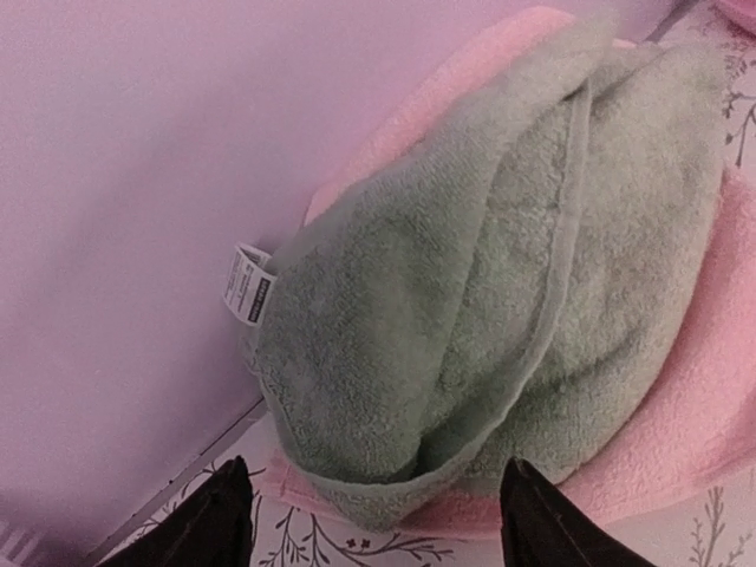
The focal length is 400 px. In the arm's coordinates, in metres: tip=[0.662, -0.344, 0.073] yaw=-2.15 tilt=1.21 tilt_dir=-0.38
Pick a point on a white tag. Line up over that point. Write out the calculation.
White tag: at (251, 284)
Spot straight below the gripper: (421, 498)
Offset right in the image ≈ -0.054 m
Offset up in the image ≈ 0.081 m
Image right, in the arm's axes = (cos(yaw), sin(yaw)) = (cos(-2.15), sin(-2.15)) = (-0.547, -0.837)
Image up, in the arm's axes = (-sin(yaw), cos(yaw)) = (0.837, -0.547)
Move = offset right · image right + offset up · image up = -0.054 · (-0.547, -0.837) + 0.081 · (0.837, -0.547) = (0.097, 0.001) m
New position = tip + move = (0.662, -0.344) + (0.097, 0.001) = (0.759, -0.343) m
Distance to move = √(0.097² + 0.001²) = 0.097 m
Already lined up (within 0.02 m)? 0.097 ≥ 0.02, so no
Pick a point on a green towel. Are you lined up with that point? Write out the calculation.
Green towel: at (478, 312)
Spot straight below the gripper: (421, 498)
Offset right in the image ≈ 0.030 m
Offset up in the image ≈ 0.057 m
Image right, in the arm's axes = (cos(yaw), sin(yaw)) = (cos(-2.15), sin(-2.15)) = (-0.547, -0.837)
Image up, in the arm's axes = (-sin(yaw), cos(yaw)) = (0.837, -0.547)
Move = offset right · image right + offset up · image up = 0.030 · (-0.547, -0.837) + 0.057 · (0.837, -0.547) = (0.031, -0.056) m
New position = tip + move = (0.662, -0.344) + (0.031, -0.056) = (0.693, -0.400) m
Distance to move = √(0.031² + (-0.056)²) = 0.064 m
Lined up (within 0.02 m)? 0.064 ≥ 0.02, so no
